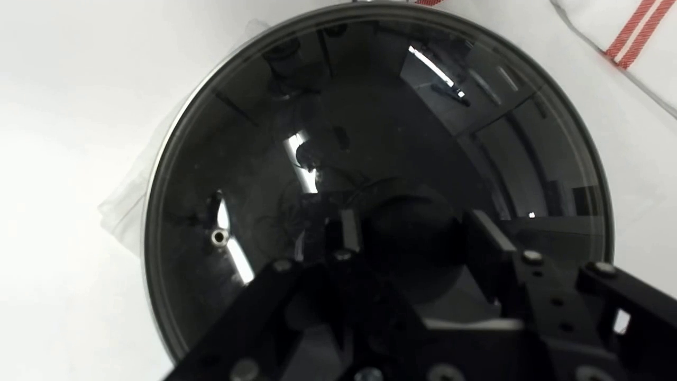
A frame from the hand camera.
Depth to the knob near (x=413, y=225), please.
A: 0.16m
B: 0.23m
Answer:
A: 0.16m
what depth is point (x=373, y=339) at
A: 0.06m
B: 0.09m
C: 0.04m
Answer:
B: 0.09m
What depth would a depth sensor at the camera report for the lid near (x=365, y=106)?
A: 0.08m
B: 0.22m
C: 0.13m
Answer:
B: 0.22m
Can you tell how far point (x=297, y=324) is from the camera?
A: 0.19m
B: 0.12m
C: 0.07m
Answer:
B: 0.12m
